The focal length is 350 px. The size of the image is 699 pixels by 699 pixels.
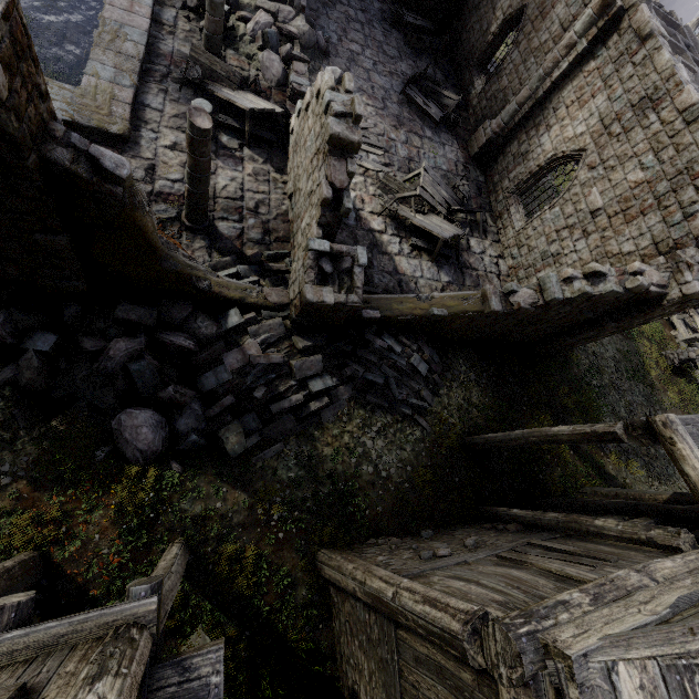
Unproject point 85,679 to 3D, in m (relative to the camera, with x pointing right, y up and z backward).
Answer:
(-1.78, -2.22, -2.37)

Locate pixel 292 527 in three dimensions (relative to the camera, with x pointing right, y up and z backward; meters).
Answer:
(-1.29, -4.02, -7.99)

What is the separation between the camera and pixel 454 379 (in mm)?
12041

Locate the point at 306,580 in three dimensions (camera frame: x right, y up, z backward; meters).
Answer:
(-0.94, -5.05, -7.74)

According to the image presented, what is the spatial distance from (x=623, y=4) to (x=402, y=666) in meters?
18.9

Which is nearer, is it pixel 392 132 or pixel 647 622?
pixel 647 622

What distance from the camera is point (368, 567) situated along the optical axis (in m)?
6.18

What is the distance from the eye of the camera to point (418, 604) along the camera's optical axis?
4794mm

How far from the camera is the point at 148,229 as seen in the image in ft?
20.2

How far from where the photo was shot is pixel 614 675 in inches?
134

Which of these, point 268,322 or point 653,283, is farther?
point 653,283

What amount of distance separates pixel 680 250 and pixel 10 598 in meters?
14.6

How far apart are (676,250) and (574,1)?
1073 cm

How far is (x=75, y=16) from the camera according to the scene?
11.3 meters

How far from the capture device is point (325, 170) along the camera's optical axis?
8.32 meters

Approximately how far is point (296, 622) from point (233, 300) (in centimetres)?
717

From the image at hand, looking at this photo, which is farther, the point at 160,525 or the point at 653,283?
the point at 653,283

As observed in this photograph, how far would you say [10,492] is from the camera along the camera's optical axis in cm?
632

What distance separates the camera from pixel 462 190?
49.2ft

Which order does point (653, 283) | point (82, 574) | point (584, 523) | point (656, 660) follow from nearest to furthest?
point (656, 660)
point (82, 574)
point (584, 523)
point (653, 283)

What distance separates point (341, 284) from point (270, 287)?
2265 mm

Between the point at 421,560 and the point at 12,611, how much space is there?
603 cm

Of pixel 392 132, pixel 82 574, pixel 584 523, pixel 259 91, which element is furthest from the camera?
pixel 392 132
